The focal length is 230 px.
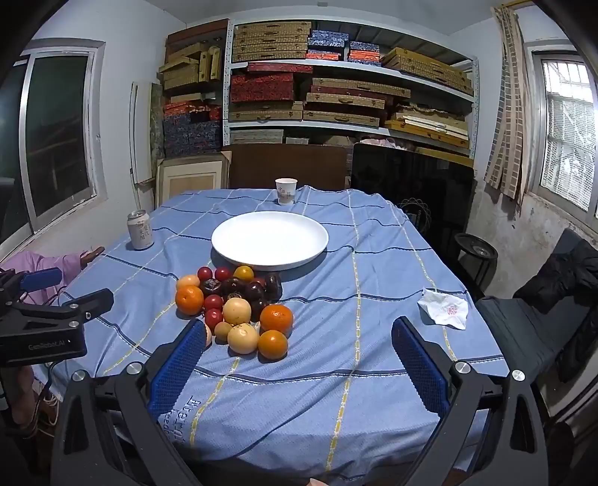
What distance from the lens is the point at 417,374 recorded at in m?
0.078

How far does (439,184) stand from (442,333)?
150.9 cm

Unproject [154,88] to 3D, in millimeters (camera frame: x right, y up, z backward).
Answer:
(-1168, 1334, -1194)

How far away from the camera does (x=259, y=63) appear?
1.071 metres

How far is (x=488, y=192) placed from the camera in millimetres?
1262

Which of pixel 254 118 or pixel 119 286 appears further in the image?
pixel 254 118

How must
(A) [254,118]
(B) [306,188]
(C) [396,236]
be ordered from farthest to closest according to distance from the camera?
1. (A) [254,118]
2. (B) [306,188]
3. (C) [396,236]

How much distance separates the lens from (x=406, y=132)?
135.5cm

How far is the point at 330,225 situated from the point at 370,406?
50.4 centimetres

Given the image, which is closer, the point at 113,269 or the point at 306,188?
the point at 113,269

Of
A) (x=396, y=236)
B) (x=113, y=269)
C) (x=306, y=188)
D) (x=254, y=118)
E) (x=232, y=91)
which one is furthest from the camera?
(x=254, y=118)

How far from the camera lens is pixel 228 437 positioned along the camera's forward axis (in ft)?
0.554

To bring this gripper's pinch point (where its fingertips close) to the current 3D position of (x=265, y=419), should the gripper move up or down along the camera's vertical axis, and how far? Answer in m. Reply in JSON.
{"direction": "down", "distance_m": 0.131}

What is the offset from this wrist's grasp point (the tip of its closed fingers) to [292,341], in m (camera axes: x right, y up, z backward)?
(-0.011, -0.082, -0.170)

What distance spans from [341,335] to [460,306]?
223 millimetres

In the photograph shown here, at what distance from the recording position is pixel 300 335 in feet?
1.016

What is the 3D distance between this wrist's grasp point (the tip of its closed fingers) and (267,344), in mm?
159

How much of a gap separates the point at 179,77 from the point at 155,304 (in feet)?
6.215

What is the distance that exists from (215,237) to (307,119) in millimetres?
1295

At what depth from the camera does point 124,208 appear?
4.299 feet

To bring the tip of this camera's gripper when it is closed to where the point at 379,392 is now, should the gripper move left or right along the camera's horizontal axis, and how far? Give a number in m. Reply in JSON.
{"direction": "right", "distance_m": 0.092}

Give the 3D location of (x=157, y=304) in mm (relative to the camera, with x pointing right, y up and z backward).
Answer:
(-247, -85, -337)

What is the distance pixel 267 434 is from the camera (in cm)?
17.5

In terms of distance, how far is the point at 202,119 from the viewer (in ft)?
5.087

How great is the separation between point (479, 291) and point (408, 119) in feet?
4.481

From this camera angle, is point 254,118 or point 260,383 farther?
point 254,118

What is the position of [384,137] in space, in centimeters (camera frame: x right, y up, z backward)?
(61.3, 85.8, -143.7)
